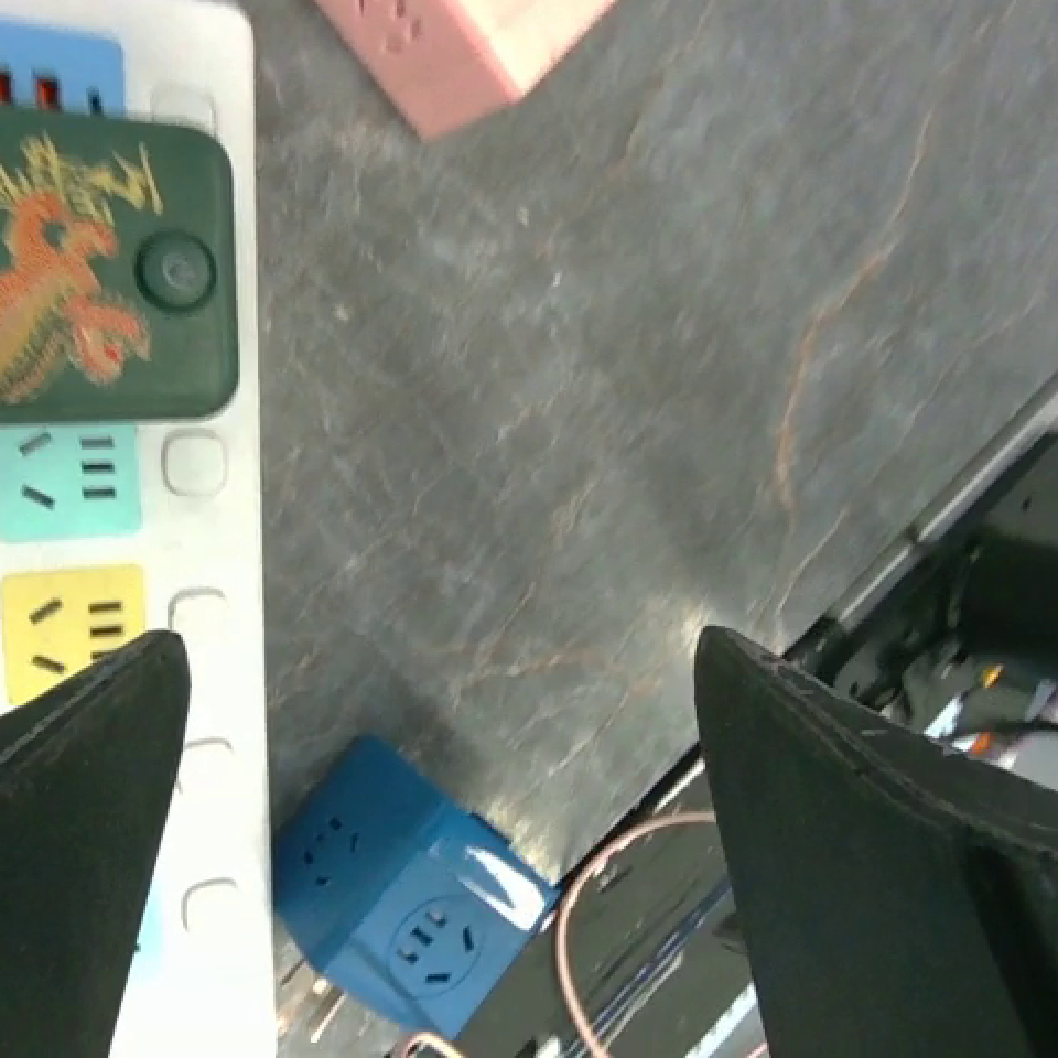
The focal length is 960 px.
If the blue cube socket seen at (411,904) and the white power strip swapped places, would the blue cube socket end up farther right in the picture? No.
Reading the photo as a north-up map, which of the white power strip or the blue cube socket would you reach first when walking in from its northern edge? The white power strip.
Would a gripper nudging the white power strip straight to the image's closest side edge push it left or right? Left.
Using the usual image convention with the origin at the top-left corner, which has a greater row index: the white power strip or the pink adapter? The white power strip.
